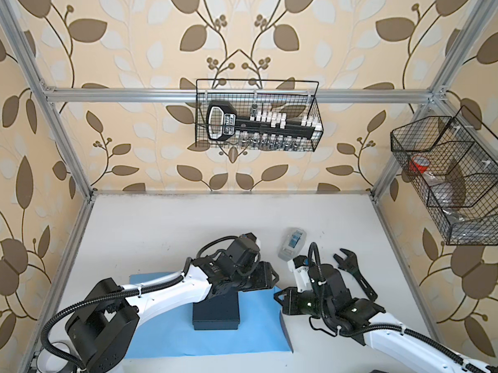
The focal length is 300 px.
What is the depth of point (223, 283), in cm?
62.1
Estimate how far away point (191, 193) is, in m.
1.23
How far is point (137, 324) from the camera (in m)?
0.46
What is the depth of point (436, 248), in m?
0.94
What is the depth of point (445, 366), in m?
0.46
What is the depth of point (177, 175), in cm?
119.9
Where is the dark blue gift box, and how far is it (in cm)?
(222, 312), 84.2 cm
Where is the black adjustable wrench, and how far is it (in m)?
(350, 263), 1.004 m
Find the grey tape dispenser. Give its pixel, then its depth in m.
(293, 239), 1.021 m
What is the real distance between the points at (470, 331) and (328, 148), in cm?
68.6
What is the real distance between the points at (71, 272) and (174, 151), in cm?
54.9
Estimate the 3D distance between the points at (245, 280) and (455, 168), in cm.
64.9
